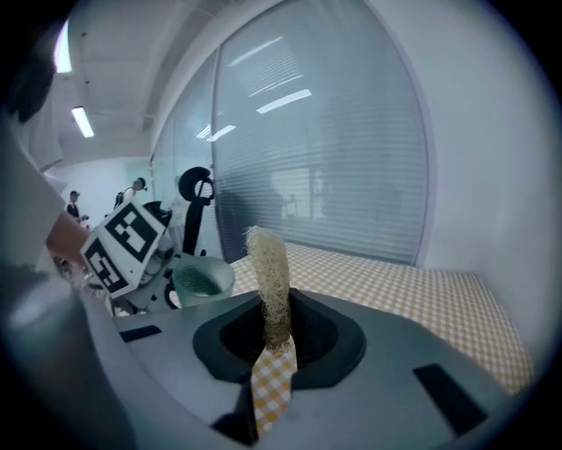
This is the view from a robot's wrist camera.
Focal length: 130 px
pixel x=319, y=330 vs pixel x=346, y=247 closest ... pixel x=319, y=330
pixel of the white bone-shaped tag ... can't see any white bone-shaped tag
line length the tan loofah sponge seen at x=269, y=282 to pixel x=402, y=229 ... 46.5 cm
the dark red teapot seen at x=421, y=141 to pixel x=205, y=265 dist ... not visible
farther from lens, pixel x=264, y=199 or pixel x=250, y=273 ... pixel x=264, y=199
